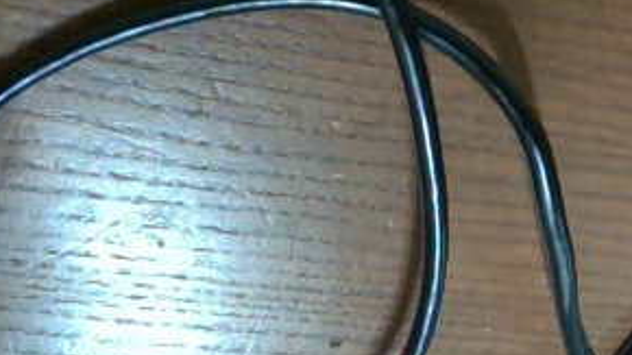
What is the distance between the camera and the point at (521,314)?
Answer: Along the camera's viewing axis, the point at (521,314) is 17 cm out.
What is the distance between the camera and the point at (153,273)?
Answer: Along the camera's viewing axis, the point at (153,273) is 14 cm out.
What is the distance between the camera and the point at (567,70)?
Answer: Along the camera's viewing axis, the point at (567,70) is 14 cm out.
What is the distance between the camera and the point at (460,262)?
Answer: Along the camera's viewing axis, the point at (460,262) is 16 cm out.
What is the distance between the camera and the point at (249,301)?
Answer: Along the camera's viewing axis, the point at (249,301) is 15 cm out.
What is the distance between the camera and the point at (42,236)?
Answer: Along the camera's viewing axis, the point at (42,236) is 13 cm out.
